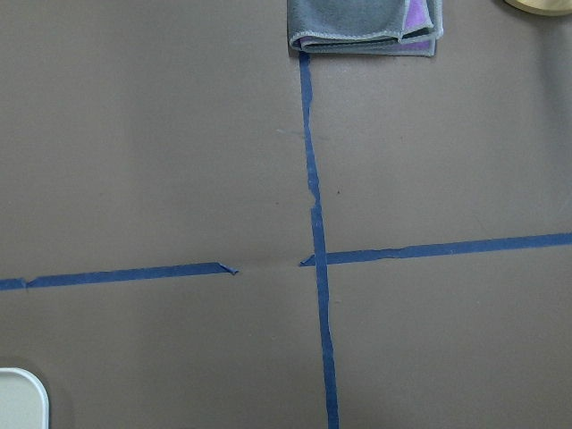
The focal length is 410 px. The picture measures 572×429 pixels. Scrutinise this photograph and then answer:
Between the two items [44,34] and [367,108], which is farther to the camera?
[44,34]

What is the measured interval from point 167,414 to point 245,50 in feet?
1.088

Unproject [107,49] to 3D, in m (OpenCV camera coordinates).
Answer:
(-0.169, -0.155, 0.390)

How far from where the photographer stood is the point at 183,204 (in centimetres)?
37.2

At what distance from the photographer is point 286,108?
0.374 metres

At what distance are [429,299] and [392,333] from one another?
0.140 feet

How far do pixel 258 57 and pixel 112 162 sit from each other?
16.6 cm

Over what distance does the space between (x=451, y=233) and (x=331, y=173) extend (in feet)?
0.381

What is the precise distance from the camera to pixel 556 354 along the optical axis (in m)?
0.343

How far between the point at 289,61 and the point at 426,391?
1.024 feet

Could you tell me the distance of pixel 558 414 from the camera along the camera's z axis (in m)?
0.338

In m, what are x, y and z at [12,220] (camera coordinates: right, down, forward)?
(-0.253, 0.007, 0.380)

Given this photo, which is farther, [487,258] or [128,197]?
[128,197]

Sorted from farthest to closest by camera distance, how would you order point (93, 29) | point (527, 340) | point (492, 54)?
point (93, 29) → point (492, 54) → point (527, 340)

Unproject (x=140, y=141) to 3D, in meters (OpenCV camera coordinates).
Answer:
(-0.134, -0.066, 0.380)

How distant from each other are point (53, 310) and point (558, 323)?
43.8 centimetres

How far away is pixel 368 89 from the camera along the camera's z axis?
37.2cm

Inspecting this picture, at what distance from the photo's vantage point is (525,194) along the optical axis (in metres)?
0.355

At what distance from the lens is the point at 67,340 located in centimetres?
36.8

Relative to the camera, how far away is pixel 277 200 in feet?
1.206

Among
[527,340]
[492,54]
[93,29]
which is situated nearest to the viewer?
[527,340]

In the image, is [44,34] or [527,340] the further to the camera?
[44,34]

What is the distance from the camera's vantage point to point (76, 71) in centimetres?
39.0
